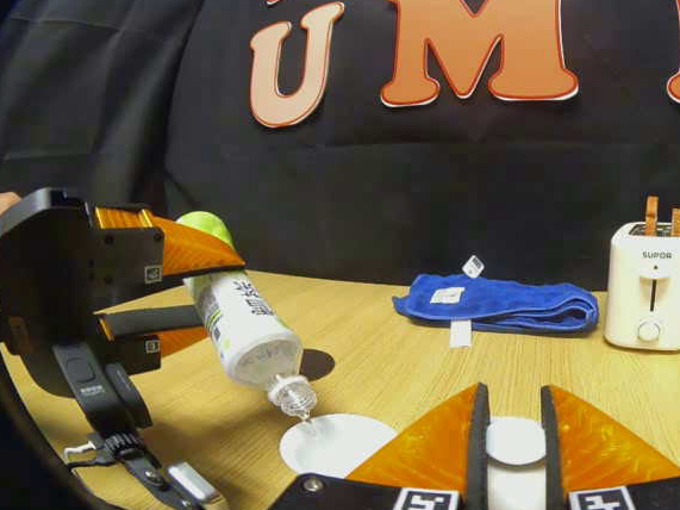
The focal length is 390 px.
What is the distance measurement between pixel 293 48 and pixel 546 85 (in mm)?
564

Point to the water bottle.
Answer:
(250, 342)

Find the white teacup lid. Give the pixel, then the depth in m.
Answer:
[516, 441], 0.103 m

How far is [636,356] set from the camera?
1.025 ft

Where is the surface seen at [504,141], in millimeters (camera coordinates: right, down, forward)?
(249, -205, 531)

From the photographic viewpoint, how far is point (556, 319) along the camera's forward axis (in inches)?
16.94

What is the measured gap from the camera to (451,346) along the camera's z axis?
1.507 ft

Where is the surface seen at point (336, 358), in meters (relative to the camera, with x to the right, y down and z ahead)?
(-0.013, 0.145, 0.471)

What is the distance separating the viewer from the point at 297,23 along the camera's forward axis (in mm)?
736

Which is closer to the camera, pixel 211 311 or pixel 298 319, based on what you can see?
pixel 211 311

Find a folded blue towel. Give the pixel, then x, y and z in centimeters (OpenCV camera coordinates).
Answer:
(500, 306), at (22.0, 8.6, 49.6)

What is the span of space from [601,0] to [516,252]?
508 millimetres

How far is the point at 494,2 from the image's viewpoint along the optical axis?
46.8 cm

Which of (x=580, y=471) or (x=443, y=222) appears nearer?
(x=580, y=471)

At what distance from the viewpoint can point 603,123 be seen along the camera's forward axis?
16.74 inches

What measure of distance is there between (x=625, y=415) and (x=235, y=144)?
0.942m

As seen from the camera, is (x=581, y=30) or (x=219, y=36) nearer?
(x=581, y=30)

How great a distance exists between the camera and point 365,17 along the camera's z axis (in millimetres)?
621

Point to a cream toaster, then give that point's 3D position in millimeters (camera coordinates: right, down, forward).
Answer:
(655, 288), at (318, 50, 293)

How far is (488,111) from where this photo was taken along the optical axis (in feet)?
1.742

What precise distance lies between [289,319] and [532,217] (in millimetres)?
439
